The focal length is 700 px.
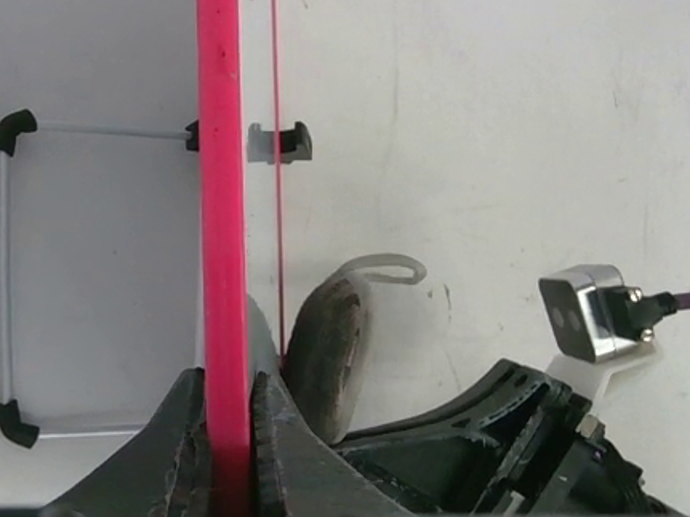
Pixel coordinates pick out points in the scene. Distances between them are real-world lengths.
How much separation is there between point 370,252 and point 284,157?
7.5cm

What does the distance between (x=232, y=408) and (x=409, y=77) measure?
365 millimetres

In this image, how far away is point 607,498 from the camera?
0.949 ft

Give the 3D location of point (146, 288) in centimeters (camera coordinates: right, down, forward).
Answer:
(-9.8, 1.5, 33.2)

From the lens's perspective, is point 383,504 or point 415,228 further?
point 415,228

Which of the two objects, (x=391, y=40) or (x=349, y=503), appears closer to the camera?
(x=349, y=503)

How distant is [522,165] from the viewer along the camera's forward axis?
483mm

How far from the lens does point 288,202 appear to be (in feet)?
1.250

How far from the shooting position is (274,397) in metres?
0.120

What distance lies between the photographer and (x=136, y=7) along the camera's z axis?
0.341 m

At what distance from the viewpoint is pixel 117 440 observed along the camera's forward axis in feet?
1.041

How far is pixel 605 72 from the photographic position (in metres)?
0.536

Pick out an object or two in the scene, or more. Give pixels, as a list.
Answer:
- thin wire stand (7, 296)

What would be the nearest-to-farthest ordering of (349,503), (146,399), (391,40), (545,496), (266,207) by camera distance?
1. (349,503)
2. (545,496)
3. (146,399)
4. (266,207)
5. (391,40)

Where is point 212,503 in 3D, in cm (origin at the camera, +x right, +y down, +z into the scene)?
(-1.8, 3.4, 9.2)

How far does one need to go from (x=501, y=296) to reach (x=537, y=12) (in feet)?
0.642

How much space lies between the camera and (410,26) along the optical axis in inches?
17.24

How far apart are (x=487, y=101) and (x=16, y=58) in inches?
11.40
